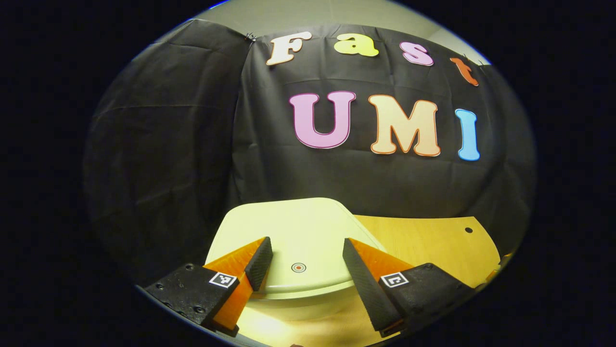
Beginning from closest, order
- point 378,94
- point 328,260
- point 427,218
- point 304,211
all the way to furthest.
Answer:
point 328,260 → point 304,211 → point 378,94 → point 427,218

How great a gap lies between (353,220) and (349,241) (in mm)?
82

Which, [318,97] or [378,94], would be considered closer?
[378,94]

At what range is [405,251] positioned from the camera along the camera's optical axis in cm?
38.3

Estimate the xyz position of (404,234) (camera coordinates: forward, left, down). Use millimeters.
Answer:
(479, -391, 272)

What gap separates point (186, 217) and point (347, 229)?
63.5 cm

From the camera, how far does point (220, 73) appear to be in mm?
500

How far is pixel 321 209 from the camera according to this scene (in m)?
0.248

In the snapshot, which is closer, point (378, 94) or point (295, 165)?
point (378, 94)

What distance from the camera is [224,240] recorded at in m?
0.161

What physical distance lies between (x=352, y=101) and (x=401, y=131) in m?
0.255

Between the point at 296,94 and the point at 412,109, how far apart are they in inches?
21.26

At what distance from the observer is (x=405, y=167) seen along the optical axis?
1.884 ft

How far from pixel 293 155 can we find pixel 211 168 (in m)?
0.412

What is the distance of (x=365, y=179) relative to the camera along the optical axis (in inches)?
25.94

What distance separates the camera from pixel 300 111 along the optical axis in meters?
0.652

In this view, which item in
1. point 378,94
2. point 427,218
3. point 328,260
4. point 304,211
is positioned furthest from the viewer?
point 427,218

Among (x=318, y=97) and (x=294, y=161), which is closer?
(x=318, y=97)

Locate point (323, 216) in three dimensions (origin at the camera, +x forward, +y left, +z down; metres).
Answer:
(0.229, -0.024, 0.073)

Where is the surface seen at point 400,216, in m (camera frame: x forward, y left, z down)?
(0.662, -0.484, 0.243)

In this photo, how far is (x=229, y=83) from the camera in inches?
23.31

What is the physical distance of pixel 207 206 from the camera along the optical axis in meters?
0.597

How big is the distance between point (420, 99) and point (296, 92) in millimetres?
589
